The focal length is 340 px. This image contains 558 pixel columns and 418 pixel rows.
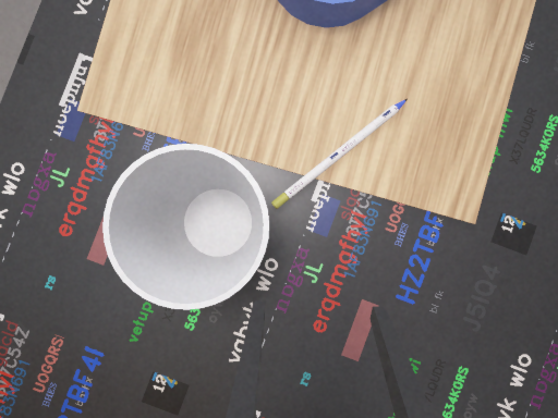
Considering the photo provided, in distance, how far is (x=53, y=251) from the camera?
0.900 ft

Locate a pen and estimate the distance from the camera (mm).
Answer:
(337, 155), 269 mm

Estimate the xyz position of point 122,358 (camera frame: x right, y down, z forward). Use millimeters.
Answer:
(-127, 122, 273)

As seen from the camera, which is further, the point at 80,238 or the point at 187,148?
the point at 80,238

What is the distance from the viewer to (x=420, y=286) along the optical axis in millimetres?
277

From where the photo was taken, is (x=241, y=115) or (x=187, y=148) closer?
(x=187, y=148)

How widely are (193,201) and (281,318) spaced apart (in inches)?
4.70

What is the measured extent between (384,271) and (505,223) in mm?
108

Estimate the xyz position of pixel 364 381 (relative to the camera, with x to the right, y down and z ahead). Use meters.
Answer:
(0.070, 0.141, 0.274)

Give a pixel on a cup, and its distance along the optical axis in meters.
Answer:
(185,226), 0.272 meters

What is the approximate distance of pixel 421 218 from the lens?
10.94 inches

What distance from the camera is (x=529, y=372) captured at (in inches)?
10.86

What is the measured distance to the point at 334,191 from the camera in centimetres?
27.8

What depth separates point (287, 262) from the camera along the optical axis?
0.905ft

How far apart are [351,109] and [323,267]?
0.132 metres

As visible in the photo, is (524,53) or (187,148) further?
(524,53)

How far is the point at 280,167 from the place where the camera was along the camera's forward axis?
0.905 ft

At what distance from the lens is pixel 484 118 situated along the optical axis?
27.8cm

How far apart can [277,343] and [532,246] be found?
8.88 inches
